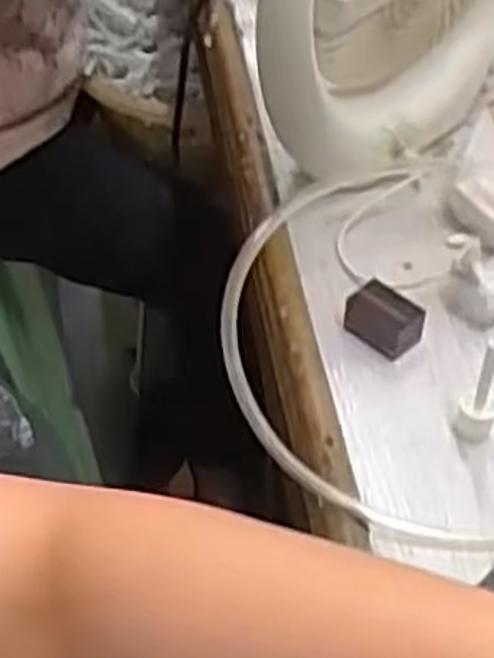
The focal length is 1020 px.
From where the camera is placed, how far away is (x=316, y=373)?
0.56 m

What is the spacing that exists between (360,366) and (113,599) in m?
0.31

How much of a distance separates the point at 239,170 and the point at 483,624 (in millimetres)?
474

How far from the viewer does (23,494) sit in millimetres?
299

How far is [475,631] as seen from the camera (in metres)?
0.24

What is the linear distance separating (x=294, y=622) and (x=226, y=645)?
22 mm

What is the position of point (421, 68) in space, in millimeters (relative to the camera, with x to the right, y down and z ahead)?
(107, -158, 675)

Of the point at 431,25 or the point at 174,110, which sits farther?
the point at 174,110

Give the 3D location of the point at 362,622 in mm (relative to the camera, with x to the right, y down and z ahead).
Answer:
(30, 77, 259)

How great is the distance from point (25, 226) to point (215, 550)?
75.2 cm

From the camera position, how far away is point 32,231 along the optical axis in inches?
39.01

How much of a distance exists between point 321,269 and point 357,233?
3.1cm

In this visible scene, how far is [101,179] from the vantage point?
99.1 cm

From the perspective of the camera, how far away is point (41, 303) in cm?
110.6

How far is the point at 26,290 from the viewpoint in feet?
3.60

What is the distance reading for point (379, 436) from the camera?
53.1 cm

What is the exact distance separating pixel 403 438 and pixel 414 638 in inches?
11.08

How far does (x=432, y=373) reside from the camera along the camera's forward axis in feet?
1.84

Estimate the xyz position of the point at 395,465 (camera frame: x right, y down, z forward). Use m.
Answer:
(0.076, 0.070, 0.519)
